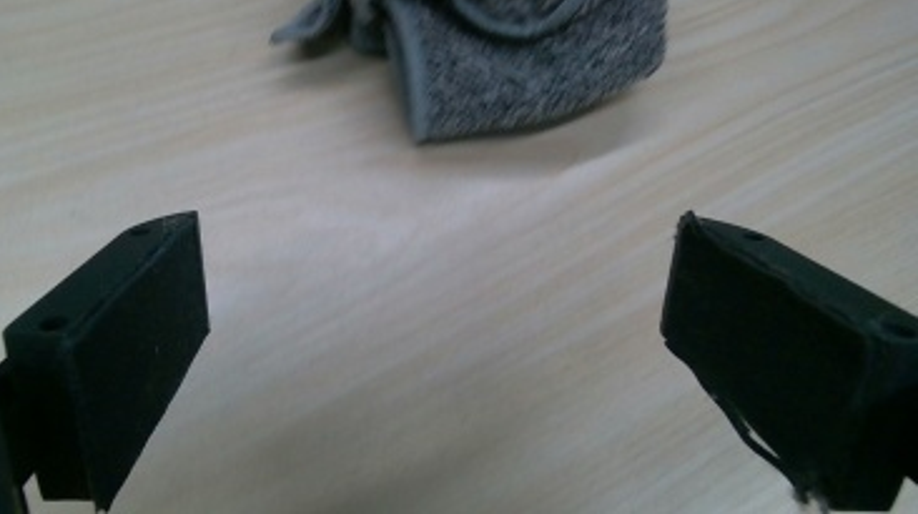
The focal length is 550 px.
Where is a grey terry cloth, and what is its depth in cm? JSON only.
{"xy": [510, 3], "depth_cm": 15.5}
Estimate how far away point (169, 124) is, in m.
0.17
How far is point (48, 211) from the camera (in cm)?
15.1
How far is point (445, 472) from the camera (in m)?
0.12
